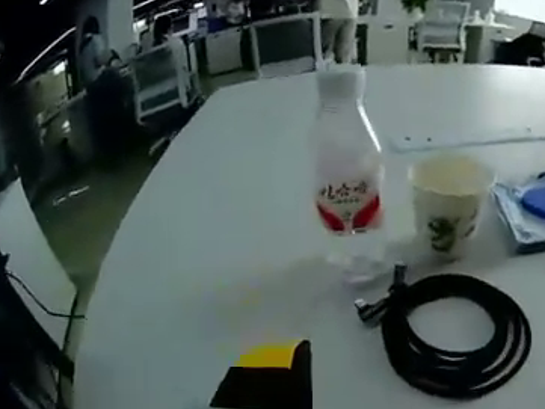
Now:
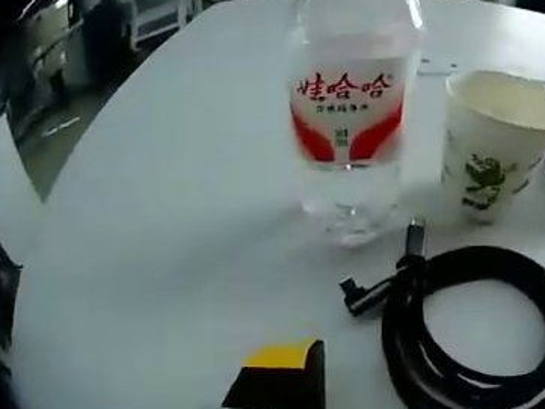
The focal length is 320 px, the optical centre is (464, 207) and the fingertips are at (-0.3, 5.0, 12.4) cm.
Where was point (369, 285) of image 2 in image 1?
[372, 303]
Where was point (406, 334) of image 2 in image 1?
[398, 330]
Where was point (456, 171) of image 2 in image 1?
[423, 227]
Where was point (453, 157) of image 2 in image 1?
[420, 219]
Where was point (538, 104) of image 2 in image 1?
[469, 177]
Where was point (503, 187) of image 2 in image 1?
[457, 234]
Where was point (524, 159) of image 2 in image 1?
[465, 214]
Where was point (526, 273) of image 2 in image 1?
[477, 290]
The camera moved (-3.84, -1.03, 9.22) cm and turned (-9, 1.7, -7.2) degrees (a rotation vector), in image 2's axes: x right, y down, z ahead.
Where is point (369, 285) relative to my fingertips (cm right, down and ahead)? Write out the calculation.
Same point in image 1: (372, 303)
Lens distortion: too large to triangulate
Depth by eye ~ 16.1 cm
Right of the camera ~ -5.0 cm
Down from the camera ~ 4.2 cm
From the fingertips = (right, down, depth) - fingertips = (-5.0, 4.2, 16.1) - (-0.3, 5.0, 12.4) = (-4.7, -0.8, 3.7) cm
Between the fingers? no
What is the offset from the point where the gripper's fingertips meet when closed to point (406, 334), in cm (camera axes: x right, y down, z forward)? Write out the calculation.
Same point in image 1: (398, 330)
Lens distortion: small
Corrected for the turn = (398, 330) rotated by (9, -1.7, 7.2) degrees = (380, 267)
Shift in y = 267 - 334 = -67 px
Pixels from centre = 267 - 207 = 60 px
Depth = (focal length * move down - pixels from centre * move ahead) / shift = (320 * (-1.03) - 60 * 9.22) / (-67) = (-329.6 - 553.2) / (-67) = -882.8 / (-67) = 13.2 cm
Right of the camera ~ -2.5 cm
Down from the camera ~ 5.6 cm
From the fingertips = (right, down, depth) - fingertips = (-2.5, 5.6, 13.2) - (-0.3, 5.0, 12.4) = (-2.2, 0.6, 0.8) cm
Between the fingers? maybe
